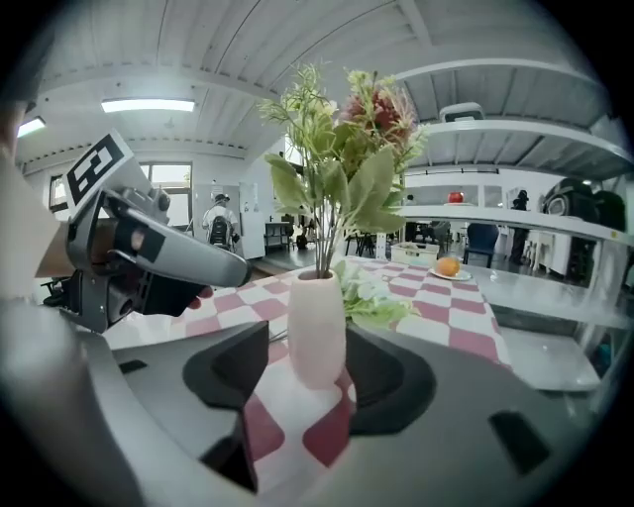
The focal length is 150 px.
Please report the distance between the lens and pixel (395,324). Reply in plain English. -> The scene depth at pixel (395,324) is 0.23 metres.
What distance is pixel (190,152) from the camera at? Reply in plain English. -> Measured from the camera, pixel (190,152) is 2.30 metres away.
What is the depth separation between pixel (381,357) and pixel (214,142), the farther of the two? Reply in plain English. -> Relative to the camera, pixel (214,142) is deeper than pixel (381,357) by 2.33 metres.
